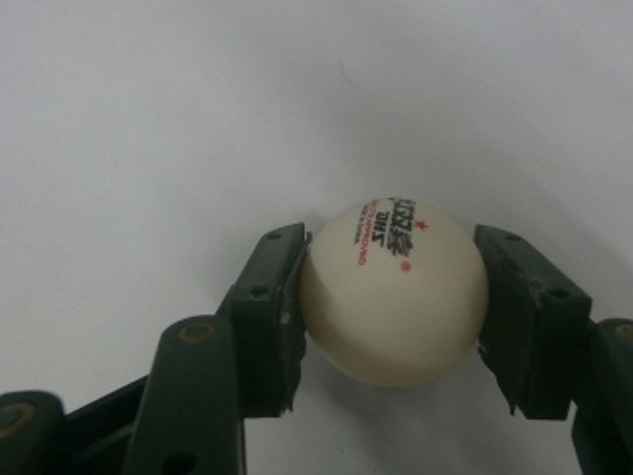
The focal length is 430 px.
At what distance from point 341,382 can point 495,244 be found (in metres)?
0.055

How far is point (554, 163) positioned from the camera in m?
0.119

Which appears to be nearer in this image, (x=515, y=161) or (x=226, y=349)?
(x=226, y=349)

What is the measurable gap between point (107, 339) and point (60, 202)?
0.131ft

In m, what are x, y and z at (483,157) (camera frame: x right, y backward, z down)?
(0.048, -0.120, -0.023)

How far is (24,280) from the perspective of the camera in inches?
4.75

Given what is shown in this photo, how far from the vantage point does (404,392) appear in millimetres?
113

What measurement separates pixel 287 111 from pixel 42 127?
69 millimetres

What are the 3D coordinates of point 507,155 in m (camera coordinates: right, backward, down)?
(0.055, -0.120, -0.024)

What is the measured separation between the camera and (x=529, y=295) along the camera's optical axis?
69 mm

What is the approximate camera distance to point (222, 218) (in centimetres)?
12.1

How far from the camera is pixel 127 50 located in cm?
12.8

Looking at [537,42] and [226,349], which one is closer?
[226,349]

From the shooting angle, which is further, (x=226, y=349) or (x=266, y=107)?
(x=266, y=107)

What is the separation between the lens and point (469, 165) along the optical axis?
0.120m

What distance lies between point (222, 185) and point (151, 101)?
0.032m

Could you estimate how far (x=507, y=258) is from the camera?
7.9cm
